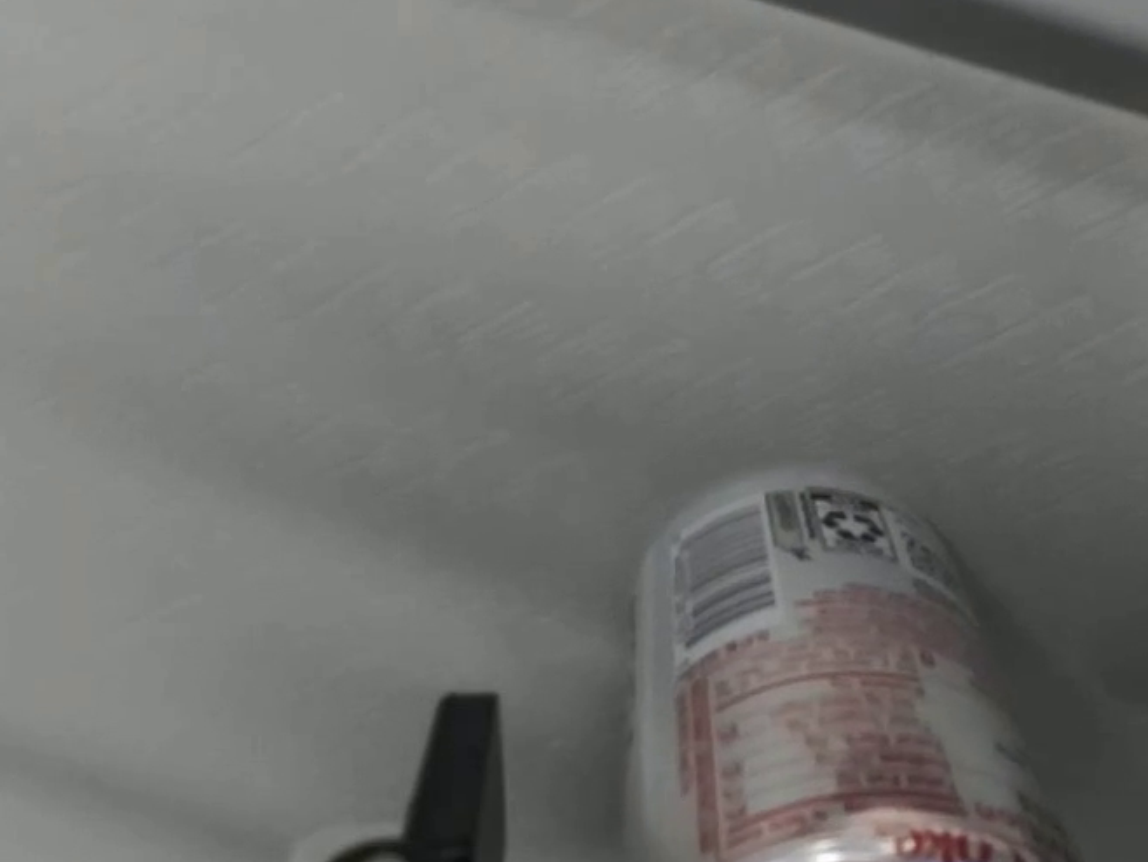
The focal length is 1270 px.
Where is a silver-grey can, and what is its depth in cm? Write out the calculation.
Pixel: (827, 698)
Endpoints: (635, 806), (1006, 725)
Size in the image = √((1006 - 635)² + (806 - 725)²) = 380 px
True size ≈ 4.8 cm
Distance = focal length · true size / size in the image = 1270 · 4.8 / 380 = 16.0 cm
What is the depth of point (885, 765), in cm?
14.6
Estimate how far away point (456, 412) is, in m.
0.211
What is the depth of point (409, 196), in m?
0.195
